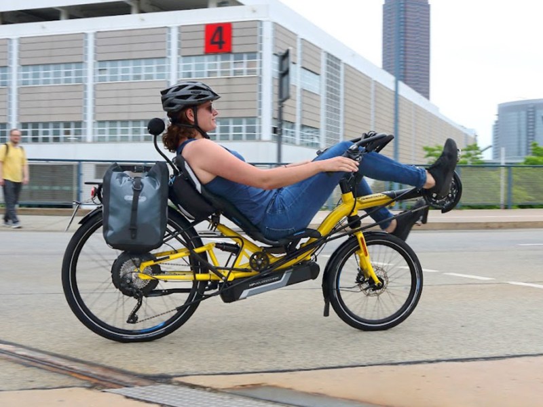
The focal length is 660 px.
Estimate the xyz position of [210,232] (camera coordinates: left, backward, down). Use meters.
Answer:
(0.38, -4.04, 0.18)

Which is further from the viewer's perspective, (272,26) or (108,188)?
(272,26)

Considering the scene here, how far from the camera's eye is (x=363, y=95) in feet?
233

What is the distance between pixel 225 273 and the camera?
156 inches

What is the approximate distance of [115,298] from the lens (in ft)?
12.9

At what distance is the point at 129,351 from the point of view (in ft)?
12.3

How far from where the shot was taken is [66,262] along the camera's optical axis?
3.84 metres

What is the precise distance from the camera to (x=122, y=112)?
5316 cm

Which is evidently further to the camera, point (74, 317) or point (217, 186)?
point (74, 317)

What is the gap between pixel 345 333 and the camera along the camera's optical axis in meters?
4.17

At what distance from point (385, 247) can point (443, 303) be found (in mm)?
1159

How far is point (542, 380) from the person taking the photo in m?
3.19

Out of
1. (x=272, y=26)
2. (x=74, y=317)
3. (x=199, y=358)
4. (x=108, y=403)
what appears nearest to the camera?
(x=108, y=403)

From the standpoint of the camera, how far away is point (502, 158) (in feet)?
63.5

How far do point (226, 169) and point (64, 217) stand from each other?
12679 millimetres

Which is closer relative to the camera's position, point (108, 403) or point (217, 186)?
point (108, 403)

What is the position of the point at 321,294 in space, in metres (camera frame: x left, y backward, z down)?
(-0.42, -5.59, 0.77)

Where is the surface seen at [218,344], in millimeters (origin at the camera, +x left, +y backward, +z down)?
(315, -3889, 836)

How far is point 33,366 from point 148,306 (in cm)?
77

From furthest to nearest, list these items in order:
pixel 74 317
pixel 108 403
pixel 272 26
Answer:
pixel 272 26, pixel 74 317, pixel 108 403

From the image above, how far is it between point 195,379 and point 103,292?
0.98 m

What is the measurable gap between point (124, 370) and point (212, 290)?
2.68 feet

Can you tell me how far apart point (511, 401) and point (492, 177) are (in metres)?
16.6
